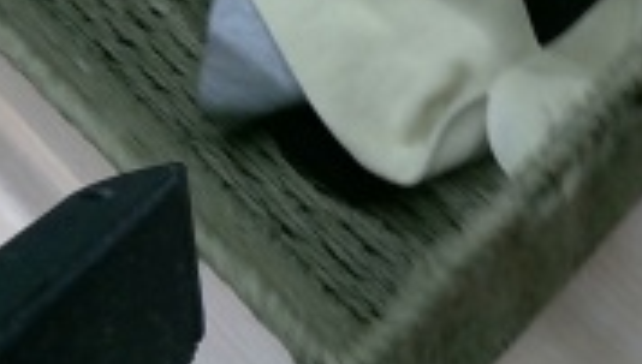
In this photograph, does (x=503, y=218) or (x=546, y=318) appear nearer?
(x=503, y=218)

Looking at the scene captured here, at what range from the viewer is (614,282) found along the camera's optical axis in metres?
0.237

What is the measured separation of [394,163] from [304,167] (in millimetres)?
41

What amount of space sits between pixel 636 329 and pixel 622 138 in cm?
10.4

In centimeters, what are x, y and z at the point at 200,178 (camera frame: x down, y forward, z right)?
(-0.1, 28.1, -3.9)

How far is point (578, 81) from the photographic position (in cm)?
23.3

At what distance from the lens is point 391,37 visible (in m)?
0.253

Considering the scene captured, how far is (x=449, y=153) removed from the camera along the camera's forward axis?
243mm

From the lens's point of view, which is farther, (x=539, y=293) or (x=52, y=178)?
(x=52, y=178)

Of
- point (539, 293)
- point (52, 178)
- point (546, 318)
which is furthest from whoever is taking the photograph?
point (52, 178)

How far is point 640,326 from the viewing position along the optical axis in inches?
9.08

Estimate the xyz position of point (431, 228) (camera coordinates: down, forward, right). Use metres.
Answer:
(0.015, 0.255, 0.036)

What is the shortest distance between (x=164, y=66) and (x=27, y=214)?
72 mm

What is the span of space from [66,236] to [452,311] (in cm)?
9.1

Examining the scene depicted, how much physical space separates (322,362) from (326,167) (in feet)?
0.438

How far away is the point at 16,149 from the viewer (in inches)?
12.72

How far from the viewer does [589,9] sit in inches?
9.98

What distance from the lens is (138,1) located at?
0.321m

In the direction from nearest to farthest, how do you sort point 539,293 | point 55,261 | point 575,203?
point 55,261 < point 575,203 < point 539,293

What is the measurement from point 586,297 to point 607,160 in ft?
0.313

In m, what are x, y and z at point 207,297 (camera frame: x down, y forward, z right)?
(0.039, 0.280, -0.036)

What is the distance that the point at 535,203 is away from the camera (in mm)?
137

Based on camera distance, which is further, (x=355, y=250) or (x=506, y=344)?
(x=355, y=250)
